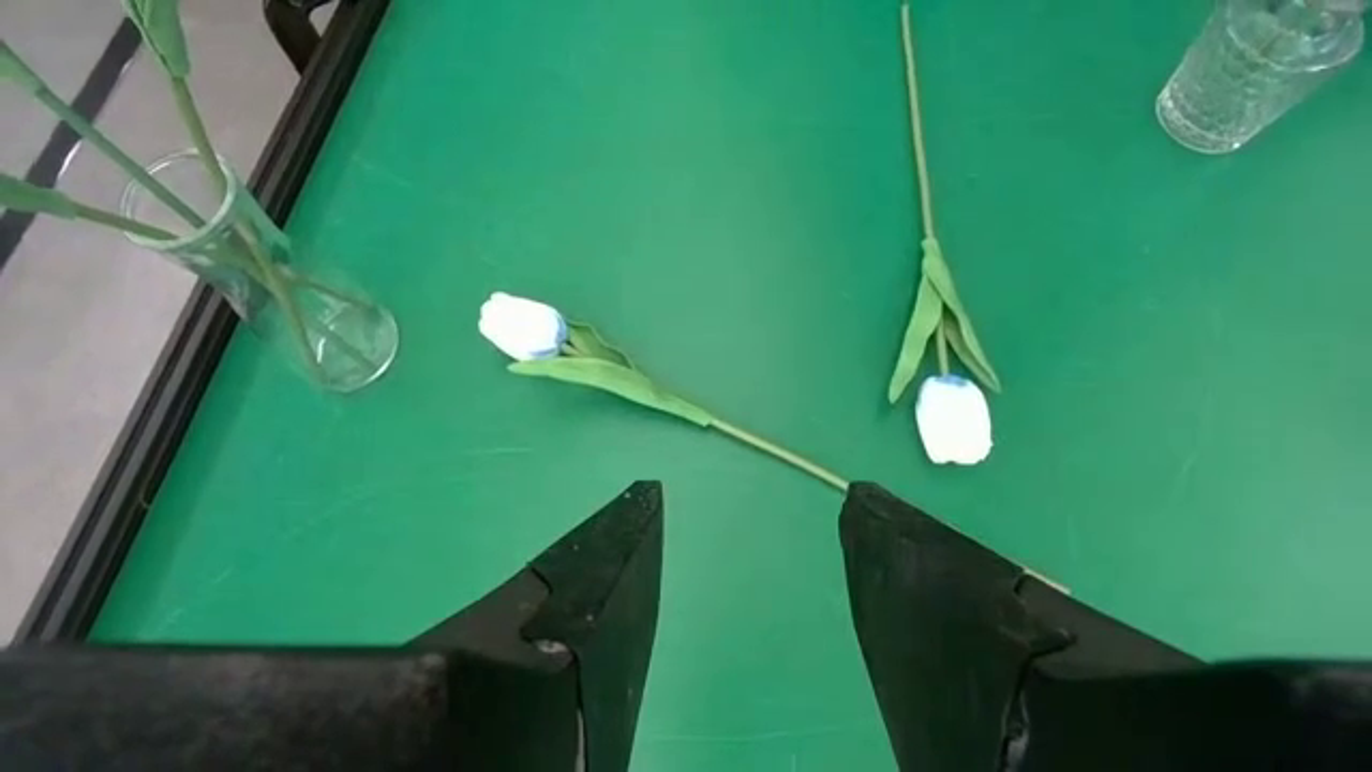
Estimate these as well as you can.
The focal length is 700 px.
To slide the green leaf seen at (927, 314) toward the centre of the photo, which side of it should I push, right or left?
right

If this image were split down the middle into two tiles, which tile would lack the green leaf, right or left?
left

